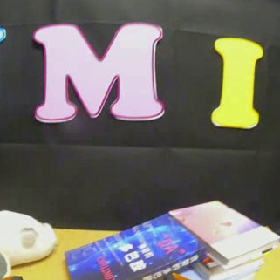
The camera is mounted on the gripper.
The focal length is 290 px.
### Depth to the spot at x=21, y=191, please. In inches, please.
I'd estimate 32.5 in.

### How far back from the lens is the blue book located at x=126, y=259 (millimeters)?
Looks like 521 mm.

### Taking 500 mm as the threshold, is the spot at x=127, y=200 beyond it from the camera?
yes

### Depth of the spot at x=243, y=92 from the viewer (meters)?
I'd estimate 0.862 m.

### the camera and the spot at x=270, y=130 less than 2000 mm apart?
yes

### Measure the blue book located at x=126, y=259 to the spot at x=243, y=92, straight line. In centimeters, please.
Just about 66.3 cm.

